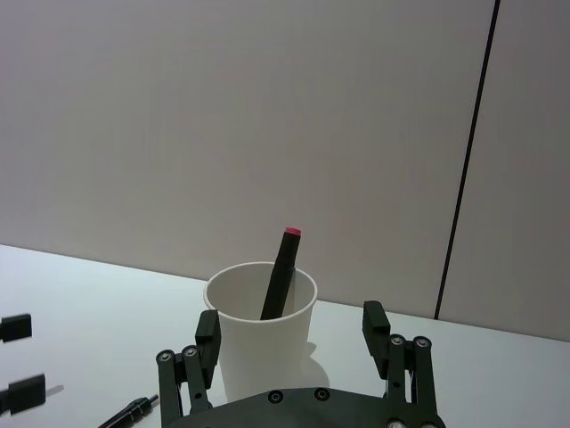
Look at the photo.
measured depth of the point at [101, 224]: 0.509 m.
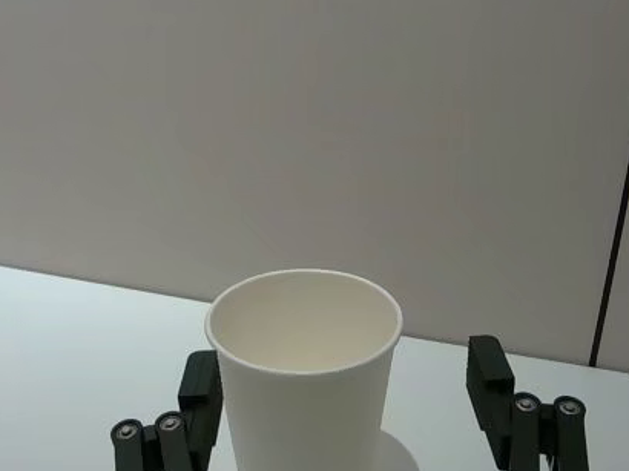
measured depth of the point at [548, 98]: 0.351 m.
